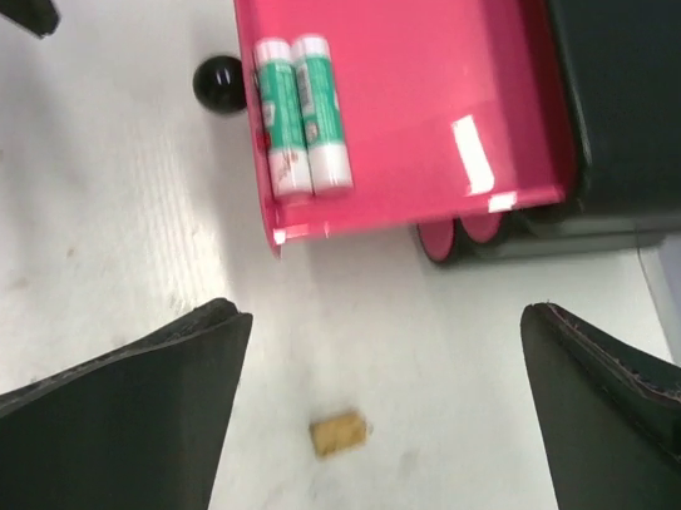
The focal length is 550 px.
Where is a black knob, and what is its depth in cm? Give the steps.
Position in the image: (218, 74)
Edge pixels: (216, 57), (221, 113)
Apparent size = √((221 − 216)² + (113 − 57)²) = 56 px
Physical size ≈ 2.7 cm
Depth = focal length × physical size / apparent size = 550 × 2.7 / 56 = 26.5 cm
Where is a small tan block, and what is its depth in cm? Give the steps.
Position in the image: (340, 434)
Edge pixels: (312, 443), (366, 425)
Apparent size = √((366 − 312)² + (443 − 425)²) = 57 px
Physical size ≈ 3.5 cm
Depth = focal length × physical size / apparent size = 550 × 3.5 / 57 = 33.8 cm
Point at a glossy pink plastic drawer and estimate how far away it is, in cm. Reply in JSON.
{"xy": [425, 10], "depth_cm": 29.4}
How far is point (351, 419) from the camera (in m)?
0.349
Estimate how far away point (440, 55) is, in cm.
28.8
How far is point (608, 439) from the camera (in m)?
0.093
